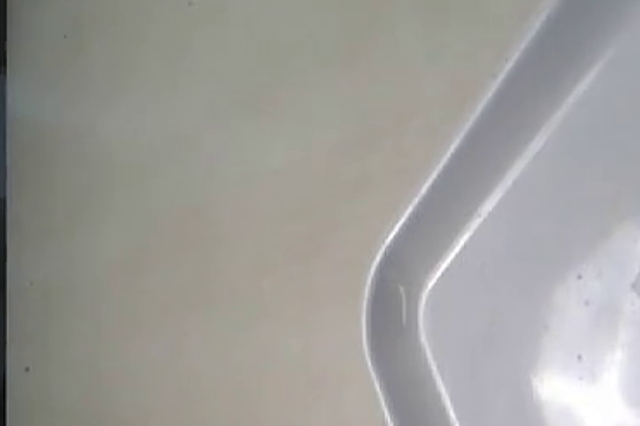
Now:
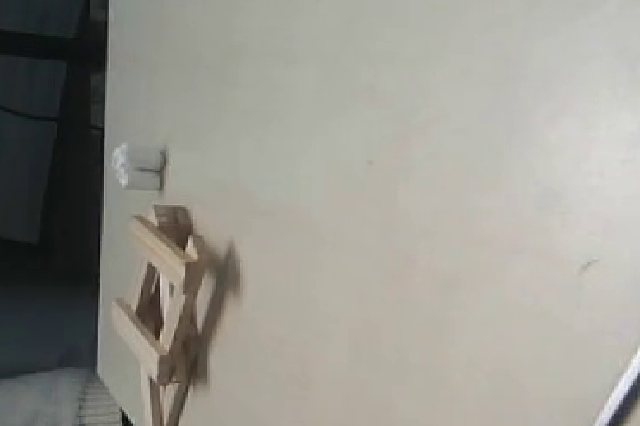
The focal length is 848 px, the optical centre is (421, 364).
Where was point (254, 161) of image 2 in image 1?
out of view
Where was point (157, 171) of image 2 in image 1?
out of view
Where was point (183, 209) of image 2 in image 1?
out of view
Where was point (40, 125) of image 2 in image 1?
out of view
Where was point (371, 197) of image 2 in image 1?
out of view
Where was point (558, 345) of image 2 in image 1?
out of view
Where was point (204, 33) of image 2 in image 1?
[81, 405]
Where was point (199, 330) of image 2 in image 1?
out of view
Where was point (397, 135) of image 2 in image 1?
out of view
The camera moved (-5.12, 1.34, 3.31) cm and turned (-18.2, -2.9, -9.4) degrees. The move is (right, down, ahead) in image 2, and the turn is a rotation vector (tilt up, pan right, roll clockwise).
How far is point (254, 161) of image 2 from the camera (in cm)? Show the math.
Match in image 1: out of view, so can't triangulate
Depth by eye ≈ 44.7 cm
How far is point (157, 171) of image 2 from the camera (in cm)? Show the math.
Match in image 1: out of view, so can't triangulate
Depth by eye ≈ 58.5 cm
